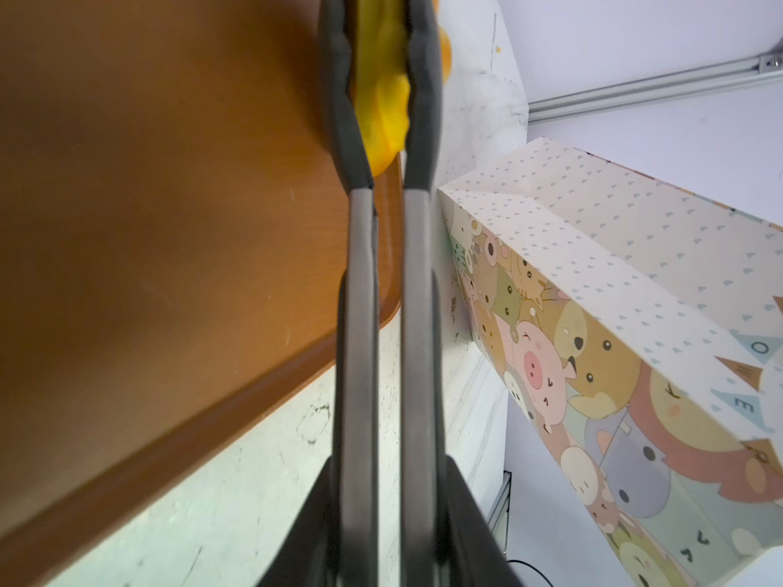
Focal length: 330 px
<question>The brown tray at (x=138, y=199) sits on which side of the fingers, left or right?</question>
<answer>Left.</answer>
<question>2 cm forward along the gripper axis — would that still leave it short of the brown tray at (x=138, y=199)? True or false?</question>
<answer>True.</answer>
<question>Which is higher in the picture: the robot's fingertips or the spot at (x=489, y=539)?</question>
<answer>The robot's fingertips.</answer>
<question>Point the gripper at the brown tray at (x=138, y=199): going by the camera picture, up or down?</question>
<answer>Up.</answer>
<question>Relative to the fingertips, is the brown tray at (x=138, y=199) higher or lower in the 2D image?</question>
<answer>Higher.</answer>
